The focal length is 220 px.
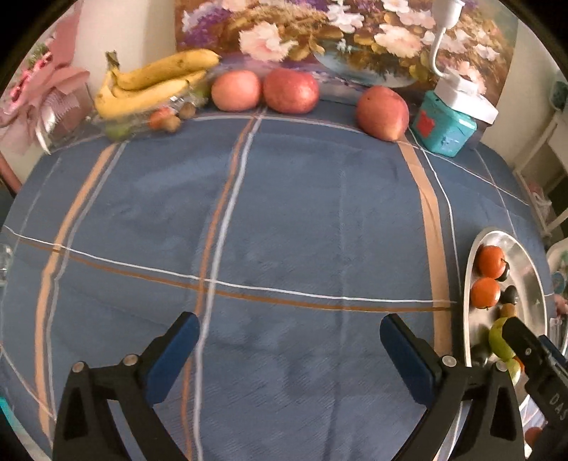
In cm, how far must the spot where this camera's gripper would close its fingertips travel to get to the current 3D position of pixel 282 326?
2.8

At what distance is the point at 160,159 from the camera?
212 millimetres

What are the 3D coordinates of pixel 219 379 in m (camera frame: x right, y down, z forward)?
(-0.048, 0.092, 0.128)

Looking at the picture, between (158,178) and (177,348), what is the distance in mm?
195

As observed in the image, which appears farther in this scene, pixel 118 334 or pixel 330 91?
pixel 330 91

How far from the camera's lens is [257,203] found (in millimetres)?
192

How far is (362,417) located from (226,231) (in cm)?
18.8

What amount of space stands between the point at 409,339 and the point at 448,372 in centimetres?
2.5

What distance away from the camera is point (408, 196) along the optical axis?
0.662 ft

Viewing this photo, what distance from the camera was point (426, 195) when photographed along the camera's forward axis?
20.4 cm

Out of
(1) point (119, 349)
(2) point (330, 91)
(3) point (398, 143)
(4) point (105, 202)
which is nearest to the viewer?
(1) point (119, 349)

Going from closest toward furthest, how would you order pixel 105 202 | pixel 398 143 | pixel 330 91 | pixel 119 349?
pixel 119 349 → pixel 105 202 → pixel 398 143 → pixel 330 91

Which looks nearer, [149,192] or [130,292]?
[130,292]

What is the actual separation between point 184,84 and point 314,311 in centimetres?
30.4

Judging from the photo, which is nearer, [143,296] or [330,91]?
[143,296]

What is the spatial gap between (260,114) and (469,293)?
1.029 ft

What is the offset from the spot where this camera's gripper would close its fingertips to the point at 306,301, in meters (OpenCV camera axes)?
(0.014, 0.004, 0.028)

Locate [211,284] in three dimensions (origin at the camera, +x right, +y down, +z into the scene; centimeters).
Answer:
(-5.8, 2.7, 15.8)

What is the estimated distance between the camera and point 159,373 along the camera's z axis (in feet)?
0.20

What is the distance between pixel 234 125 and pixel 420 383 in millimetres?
299

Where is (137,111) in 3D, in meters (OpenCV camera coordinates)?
(-0.192, -0.177, 0.187)

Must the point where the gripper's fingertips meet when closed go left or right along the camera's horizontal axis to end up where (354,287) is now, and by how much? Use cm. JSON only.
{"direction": "right", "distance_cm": 5.4}

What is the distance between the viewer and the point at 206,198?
0.19 meters

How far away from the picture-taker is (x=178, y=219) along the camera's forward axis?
0.18m

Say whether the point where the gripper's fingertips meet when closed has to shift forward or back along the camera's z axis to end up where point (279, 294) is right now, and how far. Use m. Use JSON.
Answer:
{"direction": "forward", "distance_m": 0.029}

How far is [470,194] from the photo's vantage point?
8.75 inches

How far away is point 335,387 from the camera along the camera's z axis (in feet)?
0.43
